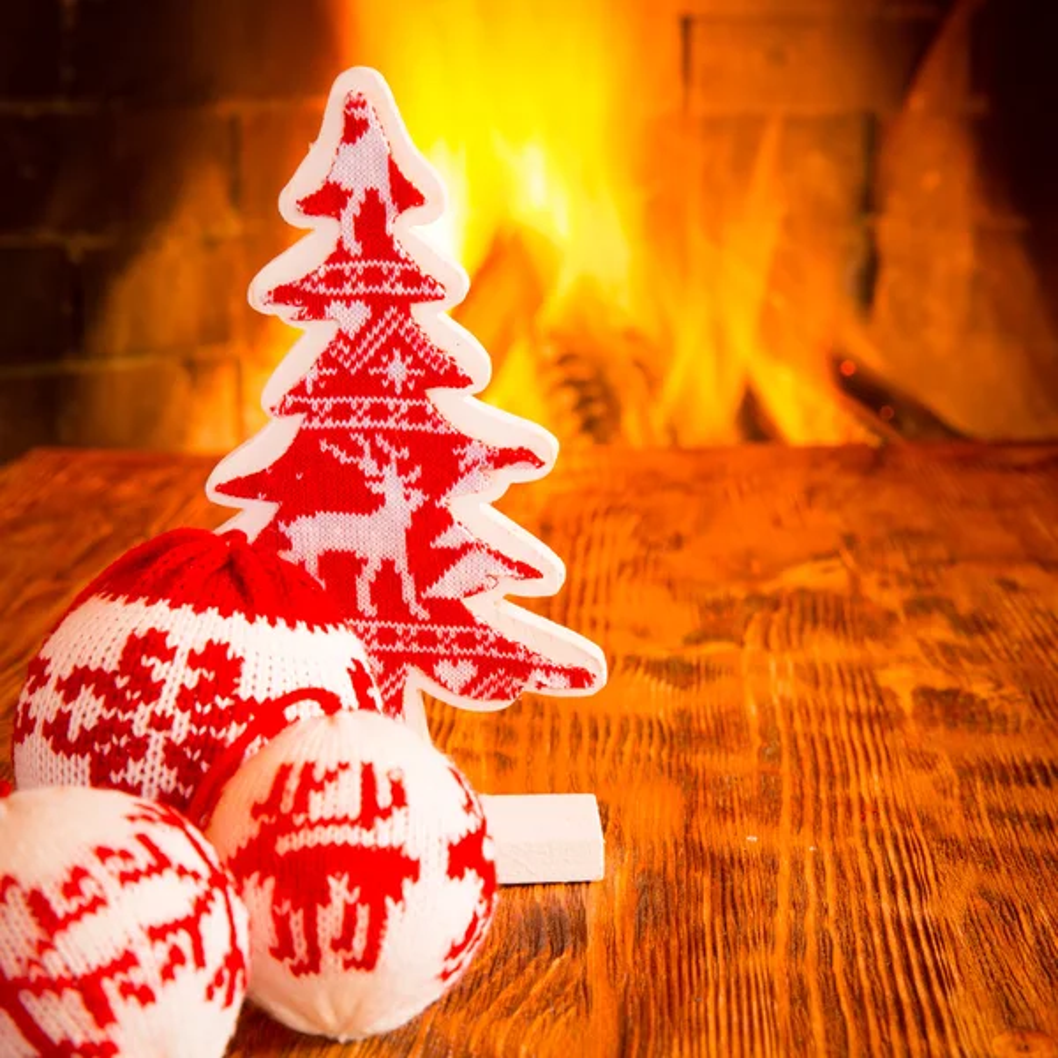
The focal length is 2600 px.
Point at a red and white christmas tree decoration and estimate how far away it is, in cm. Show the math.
Pixel: (395, 434)
Endpoints: (332, 90), (464, 704)
Size in pixels = sqrt((464 - 332)^2 + (704 - 90)^2) = 628 px
Real size ≈ 17.1 cm
Distance = focal length * real size / size in pixels = 2600 * 17.1 / 628 = 70.8 cm
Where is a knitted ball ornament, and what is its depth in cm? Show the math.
Pixel: (180, 667)
Endpoints: (14, 737), (328, 600)
Size in pixels = sqrt((328 - 14)^2 + (737 - 600)^2) = 343 px
Real size ≈ 8.5 cm
Distance = focal length * real size / size in pixels = 2600 * 8.5 / 343 = 64.4 cm
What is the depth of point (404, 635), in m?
0.721
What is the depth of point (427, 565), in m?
0.713
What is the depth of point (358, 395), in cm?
70.5
